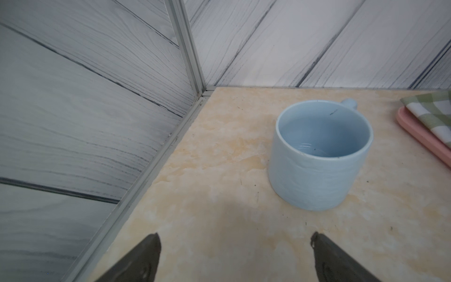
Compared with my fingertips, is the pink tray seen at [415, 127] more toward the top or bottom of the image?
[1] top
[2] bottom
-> [1]
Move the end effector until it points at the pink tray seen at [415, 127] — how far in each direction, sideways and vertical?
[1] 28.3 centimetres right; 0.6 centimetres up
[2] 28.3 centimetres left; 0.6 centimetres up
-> [1]
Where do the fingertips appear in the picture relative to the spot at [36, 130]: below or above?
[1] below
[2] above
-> [1]
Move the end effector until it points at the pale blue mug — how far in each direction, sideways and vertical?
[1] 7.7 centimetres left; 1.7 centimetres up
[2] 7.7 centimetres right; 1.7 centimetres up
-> [2]
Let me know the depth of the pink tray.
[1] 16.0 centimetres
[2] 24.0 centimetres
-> [2]
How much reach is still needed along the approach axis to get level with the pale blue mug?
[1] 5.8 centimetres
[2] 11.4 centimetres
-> [1]
